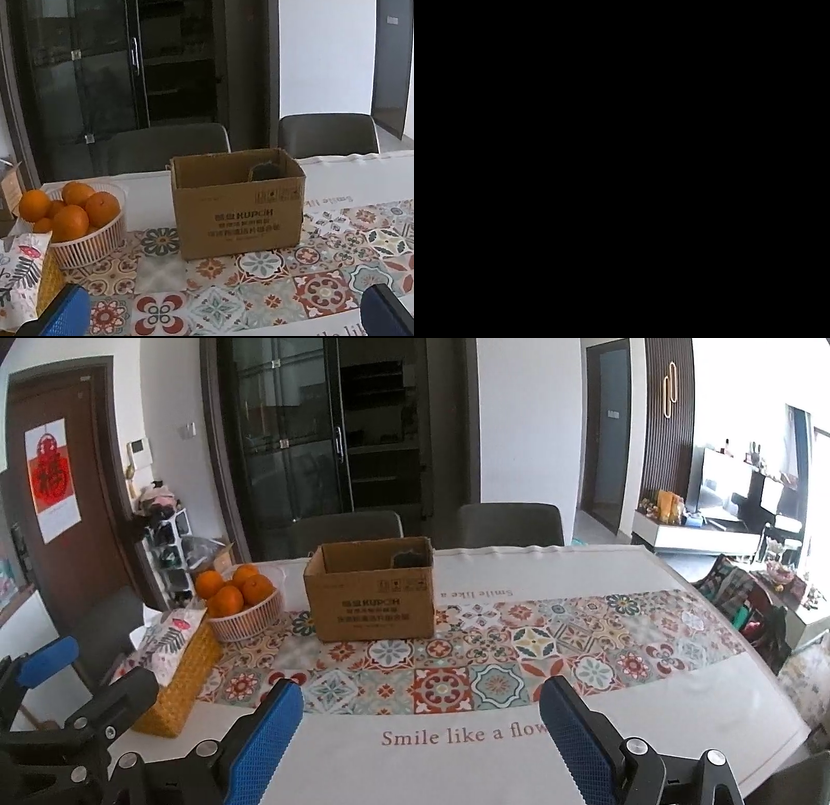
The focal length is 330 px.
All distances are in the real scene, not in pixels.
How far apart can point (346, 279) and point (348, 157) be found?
22.01 inches

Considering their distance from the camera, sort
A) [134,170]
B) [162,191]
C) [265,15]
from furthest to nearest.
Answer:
1. [265,15]
2. [134,170]
3. [162,191]

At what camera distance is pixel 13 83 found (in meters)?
1.621

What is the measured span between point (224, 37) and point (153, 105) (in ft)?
2.189

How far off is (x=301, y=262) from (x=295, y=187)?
144 mm

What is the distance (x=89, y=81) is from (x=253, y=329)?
5.456 ft

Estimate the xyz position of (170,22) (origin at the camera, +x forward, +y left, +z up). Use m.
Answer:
(1.844, 0.230, 0.884)

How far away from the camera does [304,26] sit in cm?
158.7

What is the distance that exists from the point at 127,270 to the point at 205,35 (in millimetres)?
1654

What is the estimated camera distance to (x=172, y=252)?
62.9 centimetres

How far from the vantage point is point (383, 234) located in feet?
2.027

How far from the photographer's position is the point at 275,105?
1.762 m

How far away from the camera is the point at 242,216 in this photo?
0.568 metres

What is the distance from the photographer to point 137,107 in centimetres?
182.9

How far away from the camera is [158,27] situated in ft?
6.080

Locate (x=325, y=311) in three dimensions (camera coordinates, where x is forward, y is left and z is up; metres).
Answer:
(0.461, -0.188, -0.227)

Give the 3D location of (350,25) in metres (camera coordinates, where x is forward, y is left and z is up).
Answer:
(1.592, -0.787, 0.816)

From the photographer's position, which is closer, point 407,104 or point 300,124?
point 300,124

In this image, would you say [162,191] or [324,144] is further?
[324,144]

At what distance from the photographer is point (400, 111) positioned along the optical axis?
3077 millimetres

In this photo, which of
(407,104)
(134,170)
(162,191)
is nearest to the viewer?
(162,191)

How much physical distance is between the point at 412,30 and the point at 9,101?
3450 mm

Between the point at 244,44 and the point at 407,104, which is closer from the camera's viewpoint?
the point at 244,44
